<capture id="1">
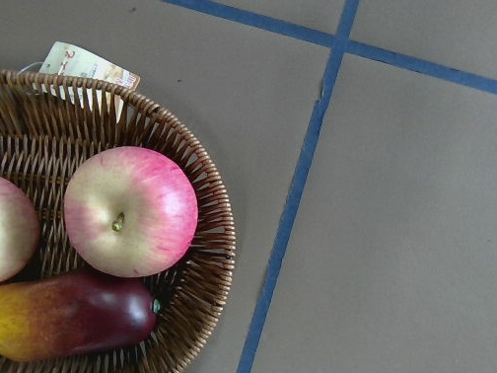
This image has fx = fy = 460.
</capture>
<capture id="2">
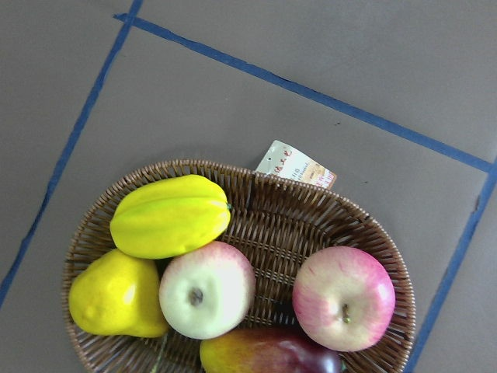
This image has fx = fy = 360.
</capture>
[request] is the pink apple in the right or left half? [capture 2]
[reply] right
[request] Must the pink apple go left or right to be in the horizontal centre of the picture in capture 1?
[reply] right
